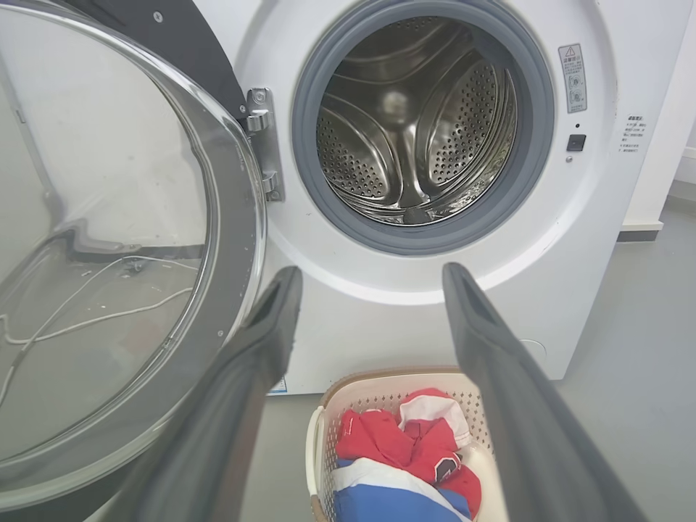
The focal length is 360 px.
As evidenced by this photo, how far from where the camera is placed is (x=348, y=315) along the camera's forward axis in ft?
1.89

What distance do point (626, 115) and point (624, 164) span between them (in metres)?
0.07

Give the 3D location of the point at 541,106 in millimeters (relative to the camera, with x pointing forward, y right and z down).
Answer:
(421, 247, -198)

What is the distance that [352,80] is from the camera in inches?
29.76

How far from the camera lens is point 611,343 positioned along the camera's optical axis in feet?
2.53

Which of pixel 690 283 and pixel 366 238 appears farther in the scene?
pixel 690 283

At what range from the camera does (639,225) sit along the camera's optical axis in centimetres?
112.9

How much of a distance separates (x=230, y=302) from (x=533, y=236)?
432 mm

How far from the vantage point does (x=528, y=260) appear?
1.710 ft

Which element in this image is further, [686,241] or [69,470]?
[686,241]

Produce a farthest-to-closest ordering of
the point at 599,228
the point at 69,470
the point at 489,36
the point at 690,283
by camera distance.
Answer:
1. the point at 690,283
2. the point at 599,228
3. the point at 489,36
4. the point at 69,470

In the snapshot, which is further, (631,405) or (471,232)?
(631,405)

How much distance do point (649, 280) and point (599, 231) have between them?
71.6 cm

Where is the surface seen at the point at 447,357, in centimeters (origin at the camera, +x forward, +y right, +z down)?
(62.4, 17.8, 17.4)

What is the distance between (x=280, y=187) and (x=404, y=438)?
389 millimetres

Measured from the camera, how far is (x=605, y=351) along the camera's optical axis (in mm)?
749

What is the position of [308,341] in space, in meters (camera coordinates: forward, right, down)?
(0.609, -0.066, 0.135)

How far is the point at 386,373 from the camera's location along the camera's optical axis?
0.56 metres

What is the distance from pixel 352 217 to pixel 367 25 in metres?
0.24

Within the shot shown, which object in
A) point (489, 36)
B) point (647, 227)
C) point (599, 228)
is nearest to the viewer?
point (489, 36)

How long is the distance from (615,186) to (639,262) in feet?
2.75

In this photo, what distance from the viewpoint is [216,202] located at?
13.69 inches

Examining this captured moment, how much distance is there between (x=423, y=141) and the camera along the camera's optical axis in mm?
818
